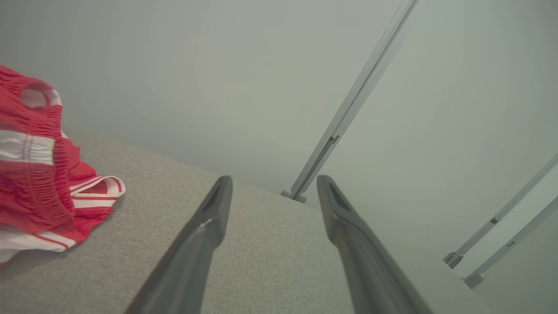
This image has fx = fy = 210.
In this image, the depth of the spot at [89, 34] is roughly 0.516 m.
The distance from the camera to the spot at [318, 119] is 0.708 m.
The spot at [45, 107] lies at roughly 0.218 m from the camera.
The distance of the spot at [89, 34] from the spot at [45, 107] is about 0.468 m.
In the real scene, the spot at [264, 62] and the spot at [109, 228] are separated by 0.545 m, point to point.
